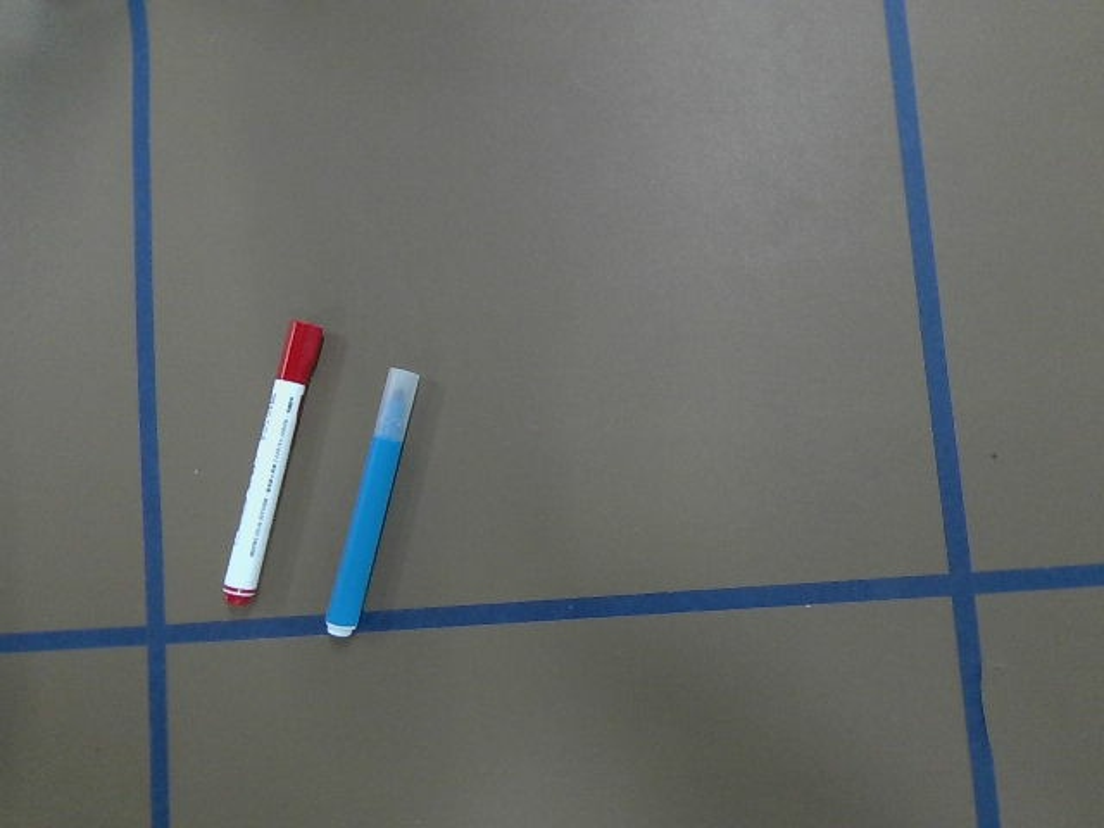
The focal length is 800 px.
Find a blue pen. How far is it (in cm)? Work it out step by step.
Position in the image: (357, 559)
Opposite edges: (338, 635), (406, 371)
Apparent span = sqrt((406 - 338)^2 + (635 - 371)^2) = 273 px
Physical span ≈ 13.2 cm
Distance from the camera = focal length * physical span / apparent span = 800 * 13.2 / 273 = 38.7 cm
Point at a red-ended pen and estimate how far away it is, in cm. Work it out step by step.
Position in the image: (304, 337)
Opposite edges: (233, 605), (308, 323)
Apparent span = sqrt((308 - 233)^2 + (605 - 323)^2) = 292 px
Physical span ≈ 14.4 cm
Distance from the camera = focal length * physical span / apparent span = 800 * 14.4 / 292 = 39.5 cm
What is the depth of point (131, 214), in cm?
43.2
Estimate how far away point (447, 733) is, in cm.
38.6
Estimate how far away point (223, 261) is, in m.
0.423
